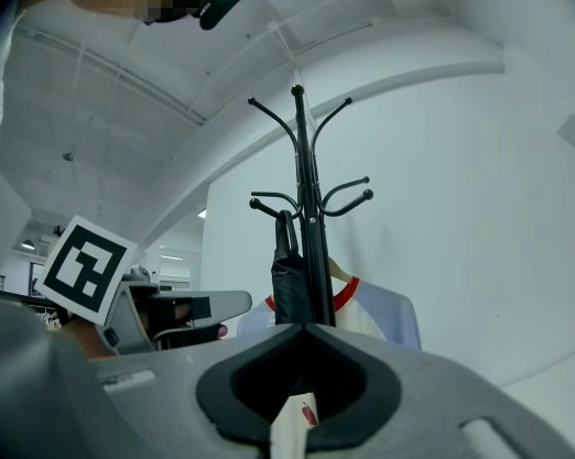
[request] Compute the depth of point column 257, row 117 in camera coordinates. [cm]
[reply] 135.8
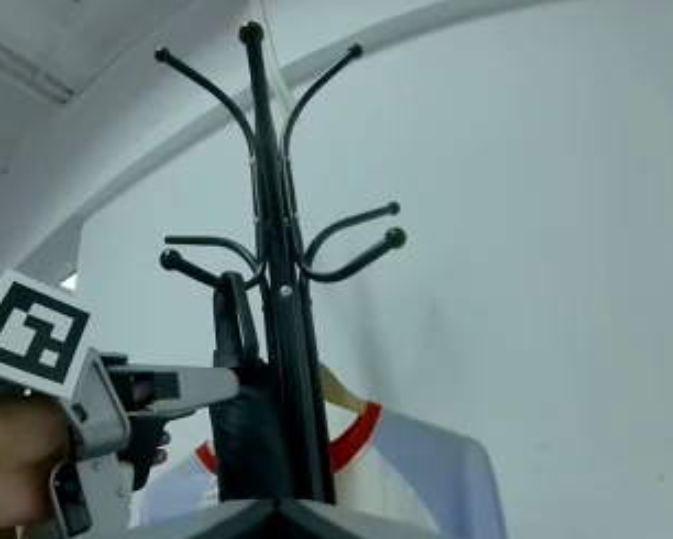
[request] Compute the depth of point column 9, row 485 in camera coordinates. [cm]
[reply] 10.0
